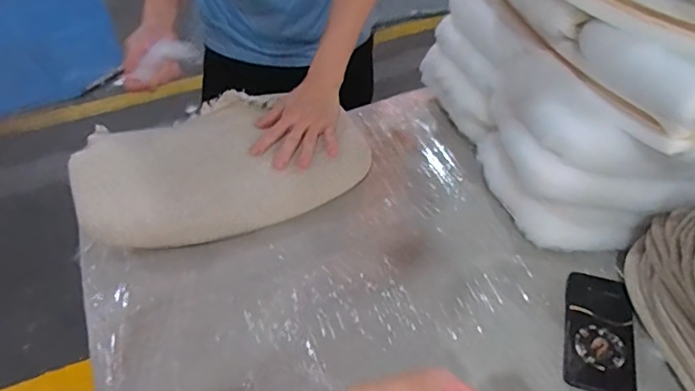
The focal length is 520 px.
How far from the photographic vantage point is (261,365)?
0.659 meters

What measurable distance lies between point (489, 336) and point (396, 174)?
1.011 feet

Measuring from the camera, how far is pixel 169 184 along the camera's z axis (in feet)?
2.535

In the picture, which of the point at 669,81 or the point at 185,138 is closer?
the point at 669,81

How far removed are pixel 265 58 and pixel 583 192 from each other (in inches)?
26.36

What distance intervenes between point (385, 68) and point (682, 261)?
1926 millimetres

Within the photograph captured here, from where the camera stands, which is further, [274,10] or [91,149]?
[274,10]

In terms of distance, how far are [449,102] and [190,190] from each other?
0.446 meters

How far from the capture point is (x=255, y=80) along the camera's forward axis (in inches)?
44.04

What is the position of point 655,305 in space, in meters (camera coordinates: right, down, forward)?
(0.378, 0.134, 0.640)

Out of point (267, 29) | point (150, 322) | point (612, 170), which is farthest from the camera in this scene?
point (267, 29)

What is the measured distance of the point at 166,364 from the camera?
666mm

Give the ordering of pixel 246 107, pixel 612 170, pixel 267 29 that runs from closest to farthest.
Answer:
pixel 612 170, pixel 246 107, pixel 267 29

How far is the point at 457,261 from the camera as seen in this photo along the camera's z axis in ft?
2.494

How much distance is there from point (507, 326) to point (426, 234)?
18.2 cm

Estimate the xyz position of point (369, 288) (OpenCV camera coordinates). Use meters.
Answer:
(0.032, 0.131, 0.740)

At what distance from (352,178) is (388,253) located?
14.1 cm

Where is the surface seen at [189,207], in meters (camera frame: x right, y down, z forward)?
(-0.231, 0.018, 0.765)

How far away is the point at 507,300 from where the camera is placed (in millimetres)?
709

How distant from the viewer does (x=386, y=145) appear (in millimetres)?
936

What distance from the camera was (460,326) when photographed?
69.6cm

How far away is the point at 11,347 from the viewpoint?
4.936ft

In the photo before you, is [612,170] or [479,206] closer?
[612,170]
